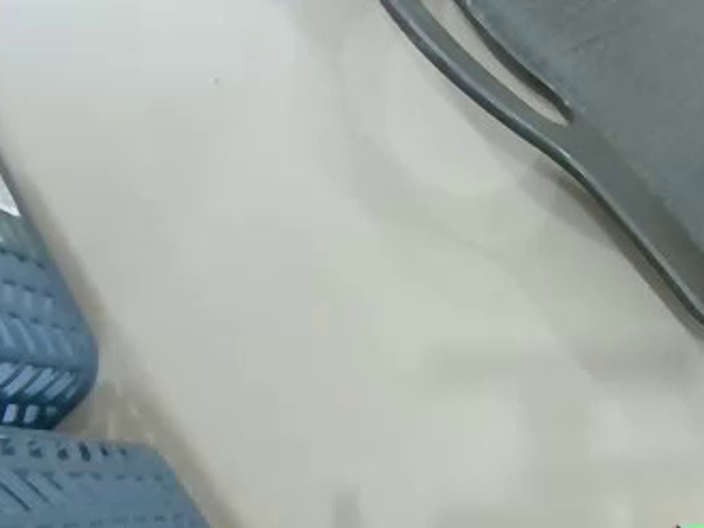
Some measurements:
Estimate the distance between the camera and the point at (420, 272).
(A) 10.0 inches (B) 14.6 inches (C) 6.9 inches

(A)

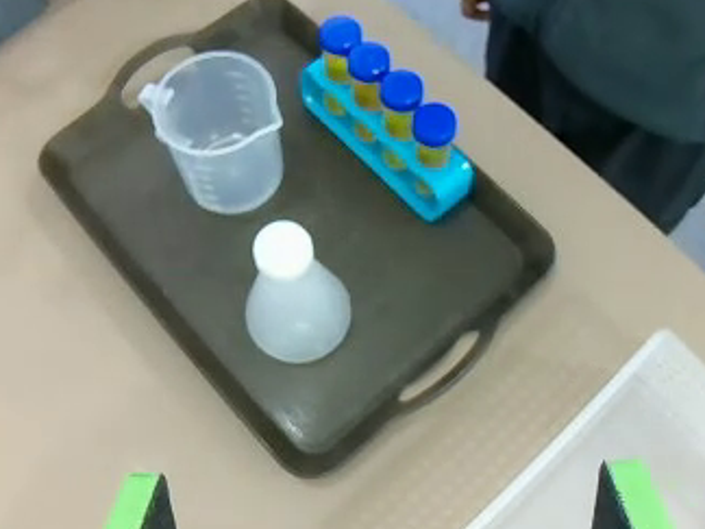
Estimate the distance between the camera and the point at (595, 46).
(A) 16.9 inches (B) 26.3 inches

(B)

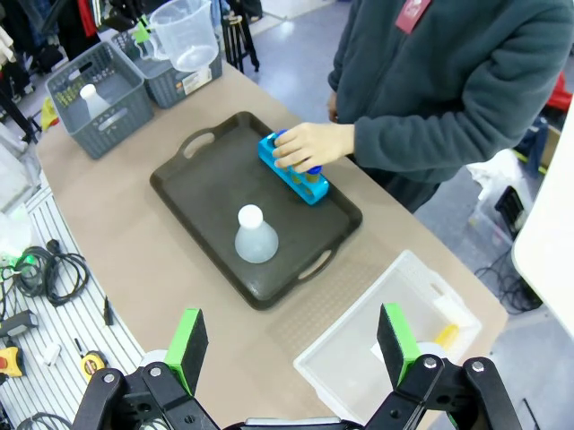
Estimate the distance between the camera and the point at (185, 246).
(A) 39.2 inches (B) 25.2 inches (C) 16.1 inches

(B)

